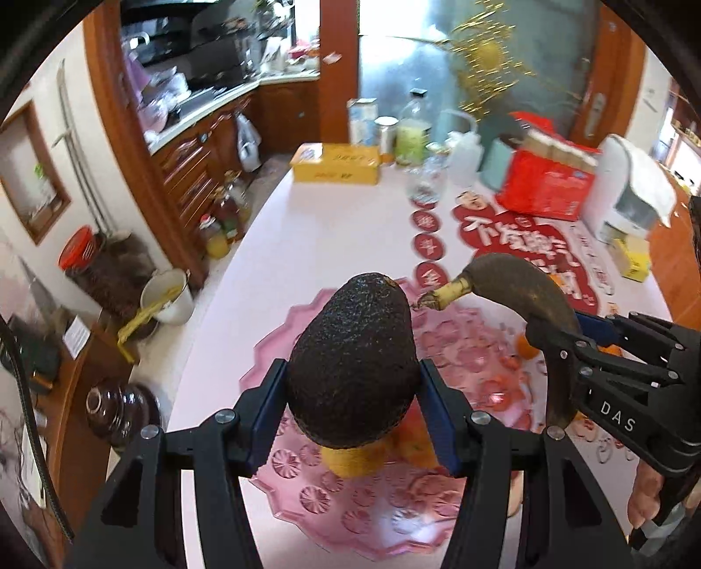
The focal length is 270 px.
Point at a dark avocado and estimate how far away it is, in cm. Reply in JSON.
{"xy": [354, 378], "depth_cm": 9.3}
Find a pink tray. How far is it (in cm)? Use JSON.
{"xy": [402, 508], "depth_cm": 19.1}
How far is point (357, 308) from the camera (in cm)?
11.2
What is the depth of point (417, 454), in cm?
21.2
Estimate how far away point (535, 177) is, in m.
0.43
